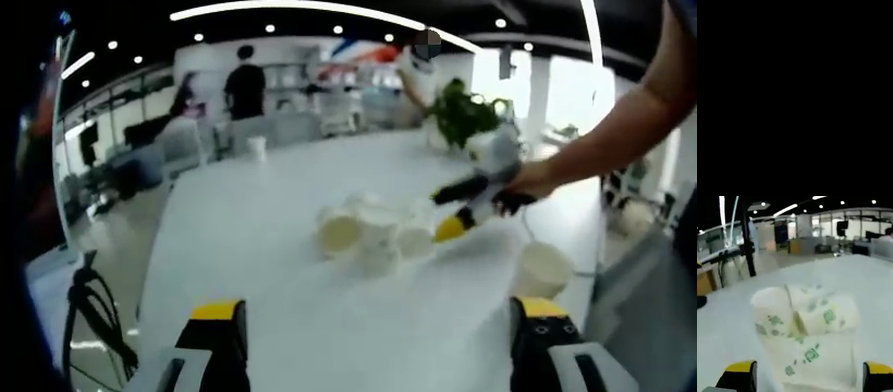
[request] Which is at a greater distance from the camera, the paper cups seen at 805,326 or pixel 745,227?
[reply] pixel 745,227
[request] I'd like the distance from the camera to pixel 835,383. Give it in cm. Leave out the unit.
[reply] 11.7
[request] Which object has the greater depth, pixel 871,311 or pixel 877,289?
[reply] pixel 877,289
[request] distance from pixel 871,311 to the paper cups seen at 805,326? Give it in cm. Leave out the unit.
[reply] 16.8
